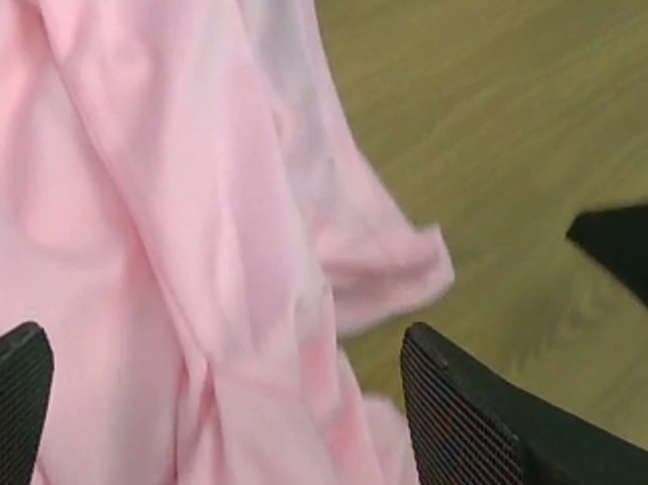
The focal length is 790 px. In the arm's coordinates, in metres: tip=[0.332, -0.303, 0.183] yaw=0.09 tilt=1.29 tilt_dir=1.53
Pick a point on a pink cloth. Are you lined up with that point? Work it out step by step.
Pink cloth: at (113, 157)
Where the gripper would land, going straight down: (78, 438)
Offset right in the image ≈ 0.003 m
Offset up in the image ≈ 0.100 m
Image right, in the arm's axes = (cos(yaw), sin(yaw)) = (cos(0.09), sin(0.09)) = (0.996, 0.090)
Image up, in the arm's axes = (-sin(yaw), cos(yaw)) = (-0.090, 0.996)
Move = offset right * image right + offset up * image up = 0.003 * (0.996, 0.090) + 0.100 * (-0.090, 0.996) = (-0.006, 0.100) m
Goal = tip + move = (0.332, -0.303) + (-0.006, 0.100) = (0.326, -0.203) m
Length of the move = sqrt((-0.006)^2 + 0.100^2) = 0.100 m
Lined up (within 0.02 m)? 0.100 >= 0.02, so no
